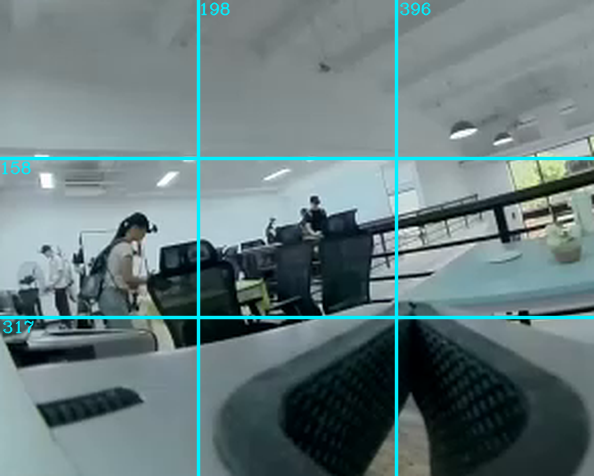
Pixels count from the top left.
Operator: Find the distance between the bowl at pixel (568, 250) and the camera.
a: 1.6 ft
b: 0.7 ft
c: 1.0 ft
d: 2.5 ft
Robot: d
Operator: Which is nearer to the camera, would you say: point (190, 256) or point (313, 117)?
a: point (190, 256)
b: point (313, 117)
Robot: a
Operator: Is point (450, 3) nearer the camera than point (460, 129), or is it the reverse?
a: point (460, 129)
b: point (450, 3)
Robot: b
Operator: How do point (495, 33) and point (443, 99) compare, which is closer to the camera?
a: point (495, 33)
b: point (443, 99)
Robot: a
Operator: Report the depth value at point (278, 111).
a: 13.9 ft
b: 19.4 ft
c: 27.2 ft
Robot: a
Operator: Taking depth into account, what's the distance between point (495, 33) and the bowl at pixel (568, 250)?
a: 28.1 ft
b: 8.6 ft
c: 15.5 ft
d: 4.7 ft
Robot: c
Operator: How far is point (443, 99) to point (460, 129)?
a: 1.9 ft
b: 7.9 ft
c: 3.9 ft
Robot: c
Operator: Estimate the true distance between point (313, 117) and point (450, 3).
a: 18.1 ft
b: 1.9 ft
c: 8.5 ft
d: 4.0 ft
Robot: c
